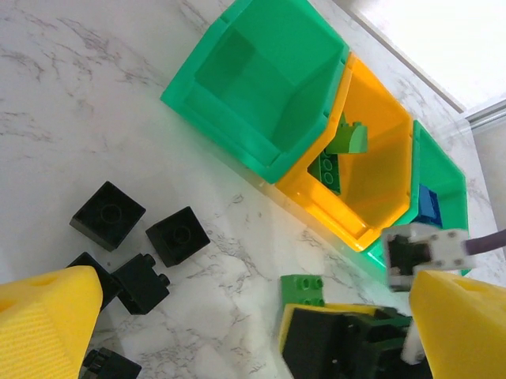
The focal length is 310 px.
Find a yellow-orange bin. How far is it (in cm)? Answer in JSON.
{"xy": [379, 149], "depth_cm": 38.6}
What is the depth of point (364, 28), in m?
0.590
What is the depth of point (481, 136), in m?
0.797
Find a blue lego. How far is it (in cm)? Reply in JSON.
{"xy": [428, 207], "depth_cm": 35.2}
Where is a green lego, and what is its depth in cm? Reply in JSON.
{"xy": [303, 289], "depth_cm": 26.9}
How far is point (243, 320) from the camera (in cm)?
25.0
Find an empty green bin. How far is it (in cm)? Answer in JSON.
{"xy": [261, 87], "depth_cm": 35.0}
